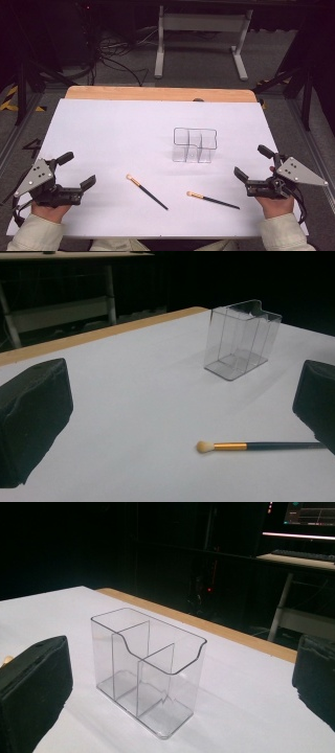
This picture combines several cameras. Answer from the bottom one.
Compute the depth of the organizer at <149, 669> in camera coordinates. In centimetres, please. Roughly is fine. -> roughly 22 centimetres
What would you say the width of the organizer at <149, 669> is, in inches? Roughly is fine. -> roughly 5 inches
